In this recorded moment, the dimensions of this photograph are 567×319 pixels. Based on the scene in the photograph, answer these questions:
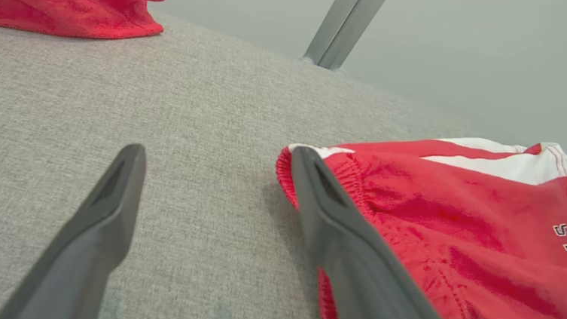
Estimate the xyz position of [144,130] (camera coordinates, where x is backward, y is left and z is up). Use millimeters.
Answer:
(-202, 80, 17)

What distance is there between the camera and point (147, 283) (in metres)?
0.148

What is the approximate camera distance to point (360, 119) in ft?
1.059

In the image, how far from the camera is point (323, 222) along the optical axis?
3.36 inches

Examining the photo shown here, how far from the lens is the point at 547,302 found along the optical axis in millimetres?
203

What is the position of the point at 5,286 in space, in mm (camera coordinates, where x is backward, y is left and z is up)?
(-121, 103, -48)

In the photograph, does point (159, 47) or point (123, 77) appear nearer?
point (123, 77)

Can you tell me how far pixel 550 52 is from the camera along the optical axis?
72.0 centimetres

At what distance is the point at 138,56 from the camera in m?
0.252

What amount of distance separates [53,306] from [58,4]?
221 millimetres

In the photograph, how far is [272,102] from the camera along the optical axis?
0.282m

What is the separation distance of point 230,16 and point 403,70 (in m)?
0.339

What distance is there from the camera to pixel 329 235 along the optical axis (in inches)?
3.34

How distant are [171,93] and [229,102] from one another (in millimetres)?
42

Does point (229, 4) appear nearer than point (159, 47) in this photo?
No

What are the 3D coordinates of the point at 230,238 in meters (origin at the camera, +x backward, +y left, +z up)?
(-0.181, 0.026, -0.038)

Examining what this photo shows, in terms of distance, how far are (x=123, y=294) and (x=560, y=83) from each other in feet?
2.850

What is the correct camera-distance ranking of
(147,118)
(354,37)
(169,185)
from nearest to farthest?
(169,185)
(147,118)
(354,37)

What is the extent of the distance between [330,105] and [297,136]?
0.071 meters

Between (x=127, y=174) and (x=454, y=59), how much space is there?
0.744 m

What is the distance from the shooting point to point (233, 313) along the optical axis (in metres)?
0.159

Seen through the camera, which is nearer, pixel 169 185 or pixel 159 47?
pixel 169 185

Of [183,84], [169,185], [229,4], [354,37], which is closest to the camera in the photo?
[169,185]
